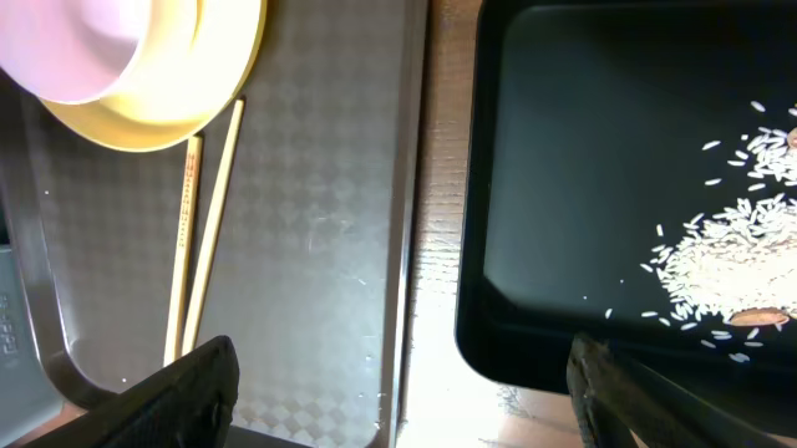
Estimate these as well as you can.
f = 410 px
**Question:** How far do I need to slide sideways to line up with the round yellow plate located at (142,122)?
**Answer:** left by 0.16m

**Question:** Please report the distance between the fingertips and the black tray located at (618,82).
**Answer:** ~0.17m

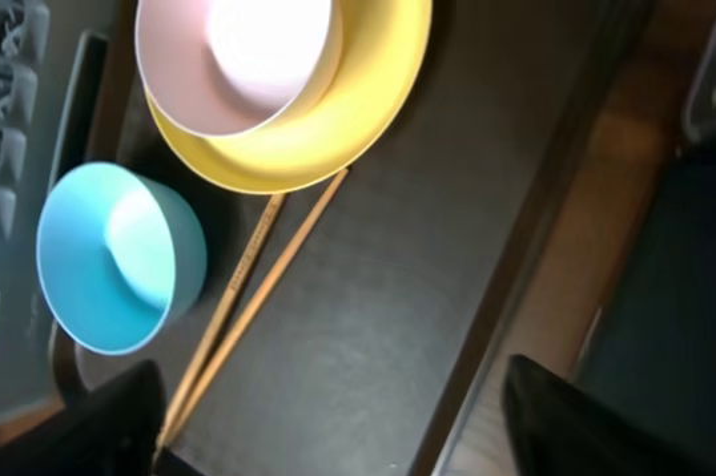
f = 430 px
**Question:** How far do I need to slide sideways to line up with the round yellow plate located at (273,160)?
**Answer:** left by 0.03m

**Question:** Please report the distance between the fingertips and the light blue bowl located at (120,239).
**Answer:** ~0.27m

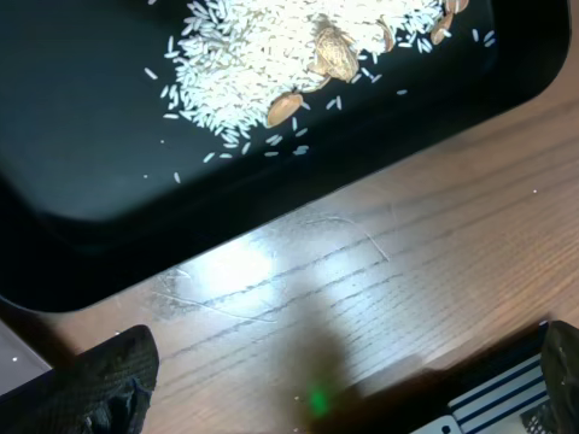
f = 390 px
**Question:** How far do I need to slide sideways to line up with the black tray located at (75,227)?
**Answer:** left by 0.14m

